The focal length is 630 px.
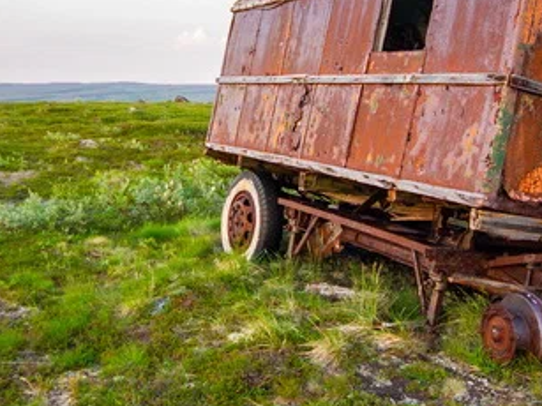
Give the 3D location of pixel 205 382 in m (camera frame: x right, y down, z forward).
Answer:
(-0.58, 1.64, 6.23)

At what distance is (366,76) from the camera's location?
25.0 feet

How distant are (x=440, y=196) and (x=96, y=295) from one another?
16.1 ft

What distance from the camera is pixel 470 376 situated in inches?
244

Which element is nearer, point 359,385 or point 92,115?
point 359,385

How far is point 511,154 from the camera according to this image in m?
5.67

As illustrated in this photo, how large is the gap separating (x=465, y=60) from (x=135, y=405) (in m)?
4.50

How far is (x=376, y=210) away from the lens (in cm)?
937

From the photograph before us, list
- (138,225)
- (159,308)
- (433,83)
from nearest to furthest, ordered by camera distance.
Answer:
1. (433,83)
2. (159,308)
3. (138,225)

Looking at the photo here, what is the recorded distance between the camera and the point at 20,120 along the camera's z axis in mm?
35454

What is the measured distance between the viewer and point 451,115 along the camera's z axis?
622cm

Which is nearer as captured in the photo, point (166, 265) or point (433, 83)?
point (433, 83)

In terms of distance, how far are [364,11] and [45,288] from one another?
582 cm

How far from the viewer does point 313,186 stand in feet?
30.4

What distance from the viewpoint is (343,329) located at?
718 centimetres

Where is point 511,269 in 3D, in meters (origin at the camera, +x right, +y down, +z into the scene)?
(2.69, 0.72, 6.94)

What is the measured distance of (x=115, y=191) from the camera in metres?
15.9

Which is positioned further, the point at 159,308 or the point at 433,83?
the point at 159,308

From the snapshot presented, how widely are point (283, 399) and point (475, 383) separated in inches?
71.7

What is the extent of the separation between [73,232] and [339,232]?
594 centimetres

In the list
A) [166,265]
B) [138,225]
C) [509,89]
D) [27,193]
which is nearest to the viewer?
[509,89]

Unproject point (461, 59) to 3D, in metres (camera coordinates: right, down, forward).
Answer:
(1.98, -1.49, 6.23)

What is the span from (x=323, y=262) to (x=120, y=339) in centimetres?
380
